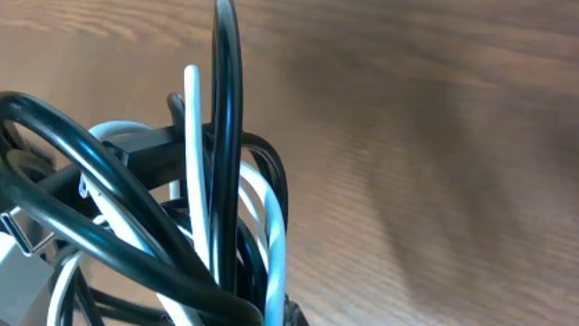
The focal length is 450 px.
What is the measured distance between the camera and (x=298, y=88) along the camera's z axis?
1.073ft

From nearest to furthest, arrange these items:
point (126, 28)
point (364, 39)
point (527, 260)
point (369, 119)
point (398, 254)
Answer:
point (527, 260) → point (398, 254) → point (369, 119) → point (364, 39) → point (126, 28)

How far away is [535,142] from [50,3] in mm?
627

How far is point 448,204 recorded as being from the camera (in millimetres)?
248

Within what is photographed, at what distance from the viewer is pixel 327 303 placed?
26.1 cm

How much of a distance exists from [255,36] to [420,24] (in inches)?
5.14

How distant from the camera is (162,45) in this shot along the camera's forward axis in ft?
1.414

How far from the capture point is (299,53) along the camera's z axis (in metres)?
0.338

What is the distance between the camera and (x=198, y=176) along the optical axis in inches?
3.87

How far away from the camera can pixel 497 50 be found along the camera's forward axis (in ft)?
0.867

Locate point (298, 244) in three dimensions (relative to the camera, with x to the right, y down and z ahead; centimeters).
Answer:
(0.5, 5.2, 28.3)

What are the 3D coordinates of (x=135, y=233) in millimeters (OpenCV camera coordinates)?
(-31, 14, 85)

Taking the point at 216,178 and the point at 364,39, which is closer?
the point at 216,178

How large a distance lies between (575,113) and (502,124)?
3.1cm

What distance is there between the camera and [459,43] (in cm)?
27.7

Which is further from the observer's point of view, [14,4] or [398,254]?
[14,4]

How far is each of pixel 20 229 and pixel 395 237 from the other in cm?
19.4

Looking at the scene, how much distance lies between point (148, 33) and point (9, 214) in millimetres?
372

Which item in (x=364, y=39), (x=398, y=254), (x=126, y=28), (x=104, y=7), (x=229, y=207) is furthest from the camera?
(x=104, y=7)

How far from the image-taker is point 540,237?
222 millimetres

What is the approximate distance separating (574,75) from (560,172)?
50 mm

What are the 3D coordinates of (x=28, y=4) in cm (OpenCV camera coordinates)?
(-39.9, -24.3, 65.4)

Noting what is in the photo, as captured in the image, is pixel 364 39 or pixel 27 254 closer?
pixel 27 254
